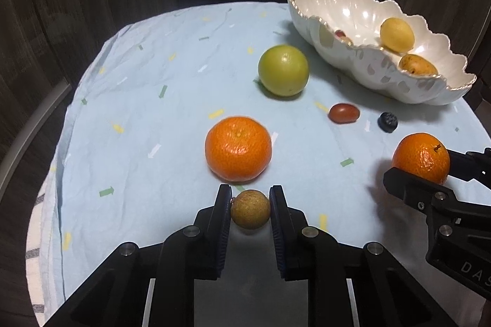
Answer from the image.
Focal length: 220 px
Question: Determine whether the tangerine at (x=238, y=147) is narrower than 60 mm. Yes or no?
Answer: Yes

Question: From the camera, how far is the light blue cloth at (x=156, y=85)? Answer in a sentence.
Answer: The distance from the camera to the light blue cloth at (x=156, y=85) is 20.8 cm.

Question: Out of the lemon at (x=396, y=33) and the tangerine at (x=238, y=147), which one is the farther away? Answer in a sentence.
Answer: Seen from the camera, of the lemon at (x=396, y=33) and the tangerine at (x=238, y=147) the further one is the lemon.

